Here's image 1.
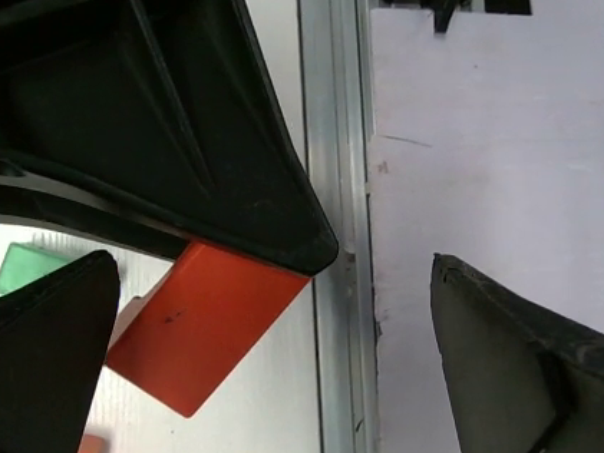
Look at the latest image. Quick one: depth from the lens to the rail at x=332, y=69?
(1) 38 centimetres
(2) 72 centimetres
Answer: (1)
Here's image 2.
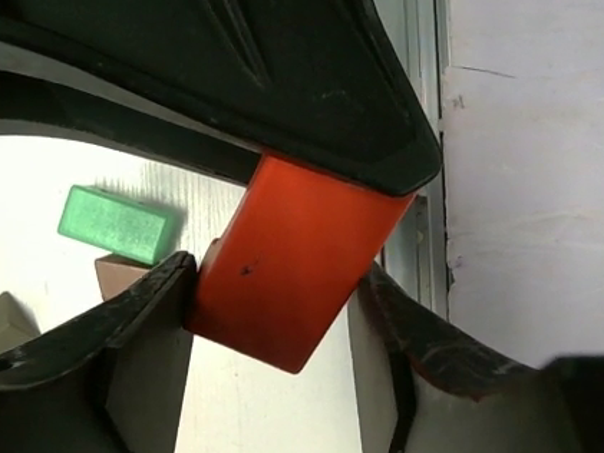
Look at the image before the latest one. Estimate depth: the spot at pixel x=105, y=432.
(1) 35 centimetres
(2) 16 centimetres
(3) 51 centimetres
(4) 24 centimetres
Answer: (1)
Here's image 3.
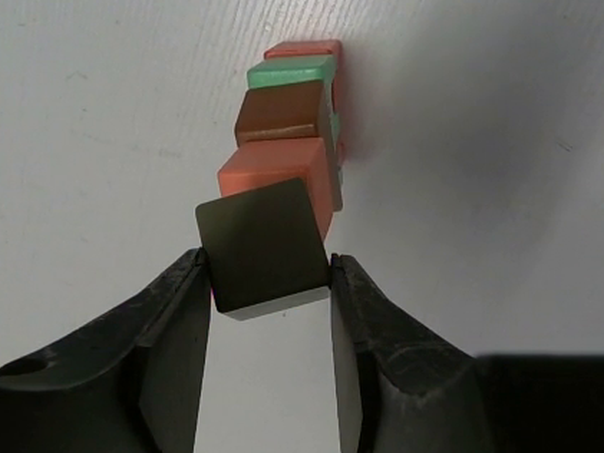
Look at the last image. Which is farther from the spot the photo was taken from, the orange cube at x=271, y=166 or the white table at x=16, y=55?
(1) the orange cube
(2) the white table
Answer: (2)
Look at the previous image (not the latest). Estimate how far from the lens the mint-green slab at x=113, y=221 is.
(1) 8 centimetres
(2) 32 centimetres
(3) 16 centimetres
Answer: (2)
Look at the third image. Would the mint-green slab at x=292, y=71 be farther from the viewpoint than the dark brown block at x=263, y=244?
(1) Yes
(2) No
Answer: (1)
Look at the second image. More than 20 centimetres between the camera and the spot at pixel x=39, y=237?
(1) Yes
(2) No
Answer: (1)
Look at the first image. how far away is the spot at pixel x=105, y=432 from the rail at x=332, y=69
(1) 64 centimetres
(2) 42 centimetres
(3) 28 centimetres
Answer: (3)
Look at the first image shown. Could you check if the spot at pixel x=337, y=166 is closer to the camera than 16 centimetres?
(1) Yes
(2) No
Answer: (2)
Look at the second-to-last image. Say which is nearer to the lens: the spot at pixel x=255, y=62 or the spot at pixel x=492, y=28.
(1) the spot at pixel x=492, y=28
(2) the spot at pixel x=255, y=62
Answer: (2)
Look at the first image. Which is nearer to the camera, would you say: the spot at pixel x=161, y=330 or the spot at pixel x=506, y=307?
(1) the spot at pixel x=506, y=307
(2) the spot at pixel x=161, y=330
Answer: (1)
